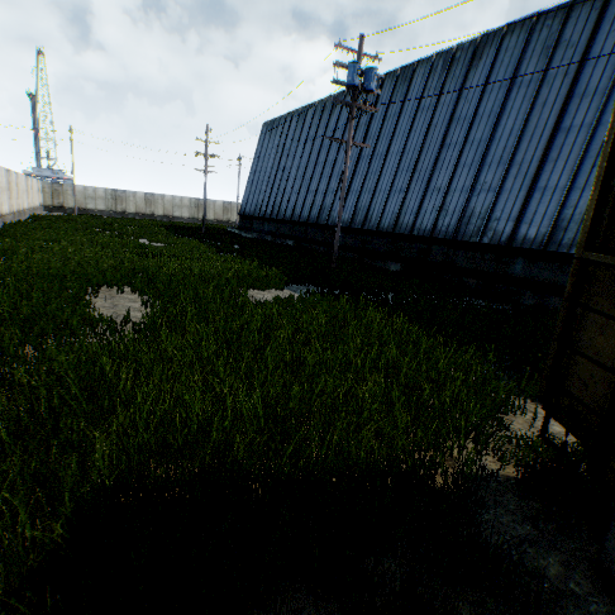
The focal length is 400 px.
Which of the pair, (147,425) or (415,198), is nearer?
(147,425)

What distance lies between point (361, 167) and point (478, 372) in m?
22.9

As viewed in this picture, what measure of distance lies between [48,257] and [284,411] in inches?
529

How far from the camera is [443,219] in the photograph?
20.3 meters

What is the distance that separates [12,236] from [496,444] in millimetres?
23254

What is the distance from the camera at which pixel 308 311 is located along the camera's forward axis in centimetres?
1007

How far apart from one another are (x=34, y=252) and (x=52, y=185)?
43229 mm

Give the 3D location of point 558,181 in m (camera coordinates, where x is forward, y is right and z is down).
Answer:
(15.99, 9.35, -4.62)

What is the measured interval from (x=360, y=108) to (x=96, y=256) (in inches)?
486

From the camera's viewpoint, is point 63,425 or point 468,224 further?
point 468,224

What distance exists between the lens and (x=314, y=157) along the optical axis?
3307 cm

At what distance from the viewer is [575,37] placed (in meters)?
16.9

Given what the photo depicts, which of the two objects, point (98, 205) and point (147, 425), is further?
point (98, 205)

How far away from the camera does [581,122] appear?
15.9 m

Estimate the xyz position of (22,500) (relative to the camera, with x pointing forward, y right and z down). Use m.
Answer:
(2.69, -2.03, 1.37)

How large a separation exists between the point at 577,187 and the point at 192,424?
16.6 meters

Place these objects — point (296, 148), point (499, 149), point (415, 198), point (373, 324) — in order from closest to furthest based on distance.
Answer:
point (373, 324) < point (499, 149) < point (415, 198) < point (296, 148)

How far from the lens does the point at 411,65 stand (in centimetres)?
2517

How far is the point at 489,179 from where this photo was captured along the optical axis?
18651 mm

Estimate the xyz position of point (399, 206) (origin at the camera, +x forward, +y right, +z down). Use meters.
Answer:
(23.06, 5.00, -5.43)

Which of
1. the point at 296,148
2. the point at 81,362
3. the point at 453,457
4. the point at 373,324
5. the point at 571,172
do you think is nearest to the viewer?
the point at 453,457

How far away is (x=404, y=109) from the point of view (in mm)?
24824

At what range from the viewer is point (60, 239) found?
2040 cm
